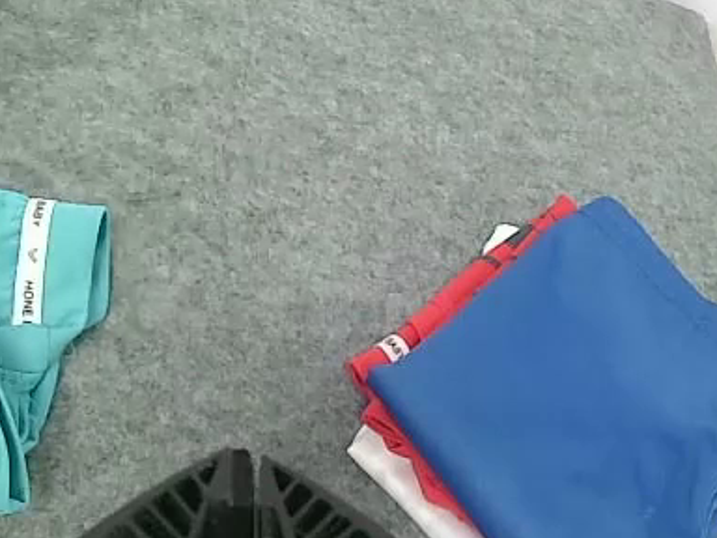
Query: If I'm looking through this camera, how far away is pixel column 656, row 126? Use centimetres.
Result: Roughly 56.5 centimeters
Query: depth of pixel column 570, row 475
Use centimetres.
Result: Roughly 32.7 centimeters
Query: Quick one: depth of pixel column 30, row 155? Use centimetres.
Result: Roughly 35.0 centimeters
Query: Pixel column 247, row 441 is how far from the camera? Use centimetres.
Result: Roughly 33.1 centimeters
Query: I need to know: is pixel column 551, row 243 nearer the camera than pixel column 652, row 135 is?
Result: Yes
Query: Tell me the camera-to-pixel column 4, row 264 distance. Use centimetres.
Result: Roughly 30.8 centimeters
